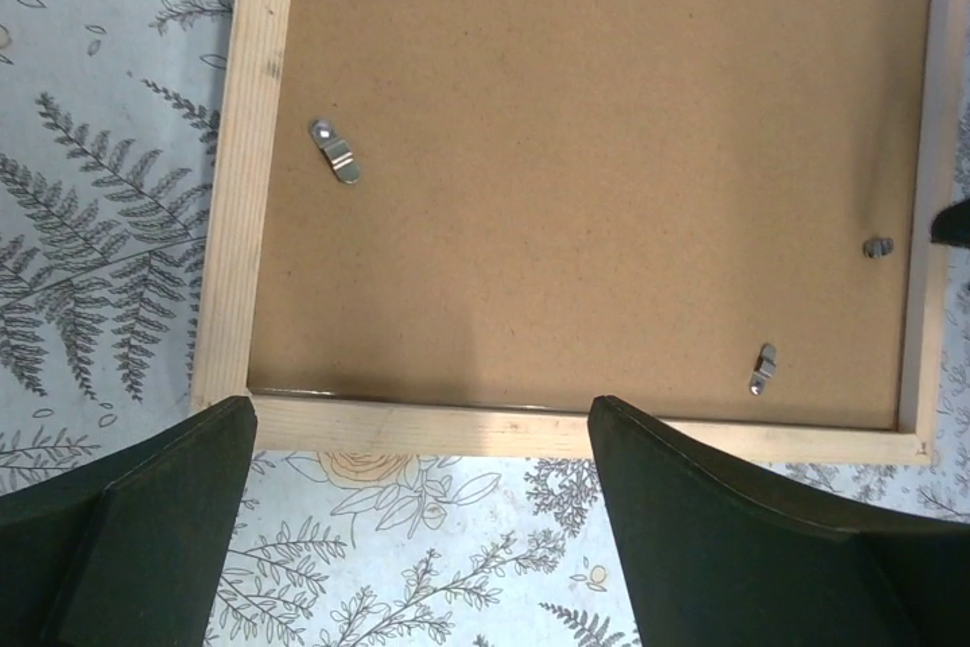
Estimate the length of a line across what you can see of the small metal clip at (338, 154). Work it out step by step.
Physical size ~ 2.3 cm
Edge pixels: (316, 120), (355, 181)
Size in pixels = sqrt((355 - 316)**2 + (181 - 120)**2) = 72 px
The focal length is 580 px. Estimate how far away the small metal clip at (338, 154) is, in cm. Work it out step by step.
Depth = focal length * physical size / size in pixels = 580 * 2.3 / 72 = 18.5 cm
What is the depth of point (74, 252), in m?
0.169
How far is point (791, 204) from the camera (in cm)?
25.7
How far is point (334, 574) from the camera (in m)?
0.197
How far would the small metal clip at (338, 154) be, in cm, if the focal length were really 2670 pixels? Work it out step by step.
Depth = focal length * physical size / size in pixels = 2670 * 2.3 / 72 = 85.3 cm
